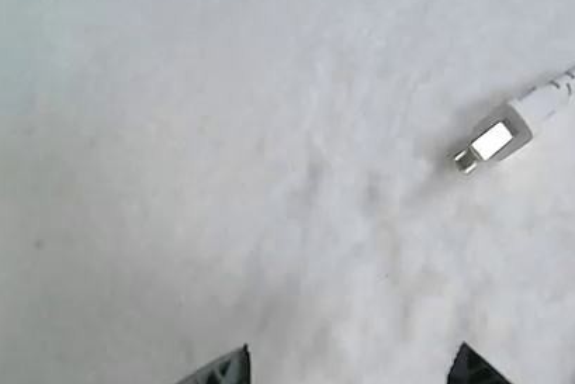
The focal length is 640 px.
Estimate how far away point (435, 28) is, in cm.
19.6
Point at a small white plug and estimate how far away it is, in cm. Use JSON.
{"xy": [509, 127], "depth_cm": 17.0}
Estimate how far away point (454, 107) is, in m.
0.19
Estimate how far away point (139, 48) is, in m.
0.20
